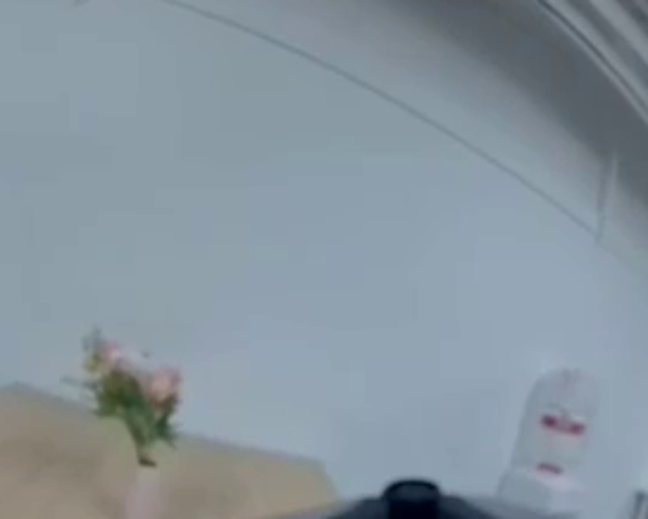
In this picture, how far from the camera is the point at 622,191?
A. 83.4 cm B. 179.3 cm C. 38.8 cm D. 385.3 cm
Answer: B.
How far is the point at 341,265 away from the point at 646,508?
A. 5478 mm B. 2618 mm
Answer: B.
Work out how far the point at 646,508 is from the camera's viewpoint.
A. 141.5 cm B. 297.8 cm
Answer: A.
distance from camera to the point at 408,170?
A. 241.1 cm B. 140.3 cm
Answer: B.
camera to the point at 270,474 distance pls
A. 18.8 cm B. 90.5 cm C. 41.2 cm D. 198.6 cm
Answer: B.
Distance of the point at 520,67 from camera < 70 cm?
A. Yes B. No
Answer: B.
